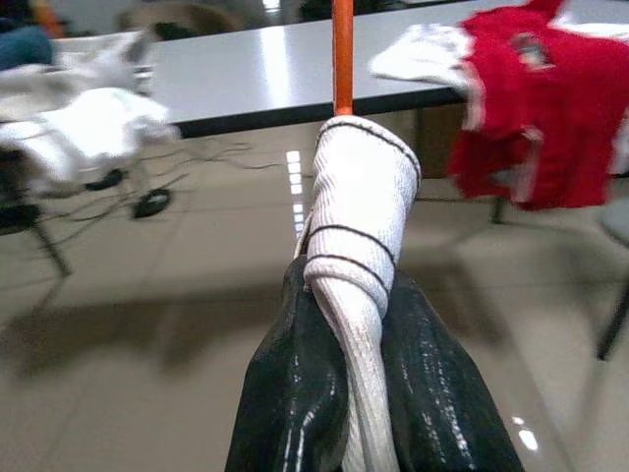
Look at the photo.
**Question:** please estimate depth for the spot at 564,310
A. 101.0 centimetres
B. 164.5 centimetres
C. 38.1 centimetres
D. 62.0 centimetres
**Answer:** A

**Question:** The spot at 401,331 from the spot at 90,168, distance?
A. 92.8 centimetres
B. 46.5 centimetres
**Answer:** B

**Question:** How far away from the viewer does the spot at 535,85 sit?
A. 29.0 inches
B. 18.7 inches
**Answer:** B

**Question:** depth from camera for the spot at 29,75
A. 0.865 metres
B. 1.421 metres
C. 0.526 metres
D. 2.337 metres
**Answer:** C

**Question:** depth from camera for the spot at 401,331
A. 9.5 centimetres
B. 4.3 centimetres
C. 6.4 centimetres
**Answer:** C

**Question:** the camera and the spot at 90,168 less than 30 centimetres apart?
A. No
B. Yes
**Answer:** A

